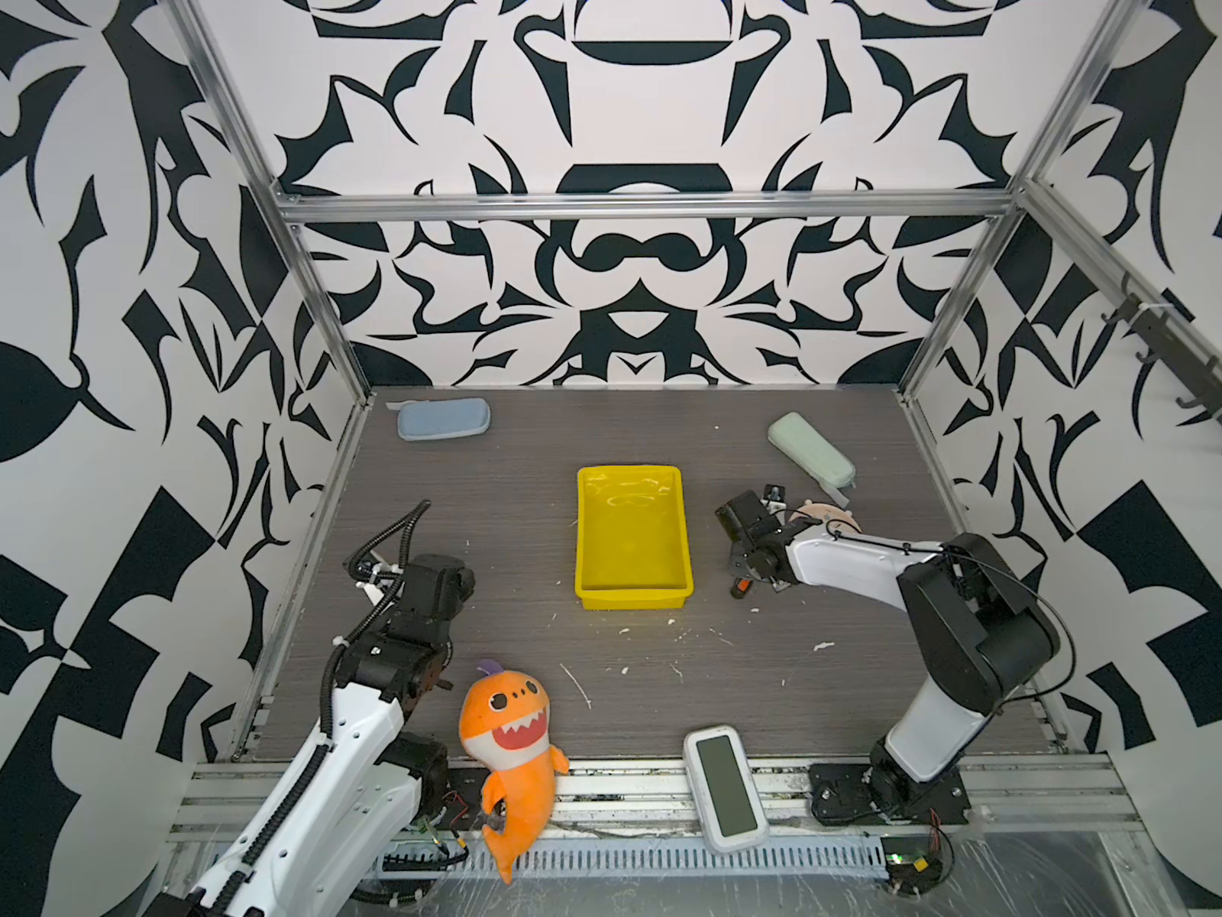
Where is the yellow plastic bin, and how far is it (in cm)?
(632, 549), 100.4 cm
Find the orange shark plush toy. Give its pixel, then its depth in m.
(504, 720), 0.734 m
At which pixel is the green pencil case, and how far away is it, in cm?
(825, 464), 108.5 cm
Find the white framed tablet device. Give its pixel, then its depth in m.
(727, 796), 0.714 m
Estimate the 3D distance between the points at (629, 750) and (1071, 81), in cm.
112.2
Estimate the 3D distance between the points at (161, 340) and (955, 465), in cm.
131.8
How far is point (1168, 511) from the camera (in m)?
0.706
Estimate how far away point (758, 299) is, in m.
1.106
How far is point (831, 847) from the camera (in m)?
0.721
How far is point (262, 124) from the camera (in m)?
0.871
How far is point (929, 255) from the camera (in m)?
1.042
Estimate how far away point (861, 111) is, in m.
0.862
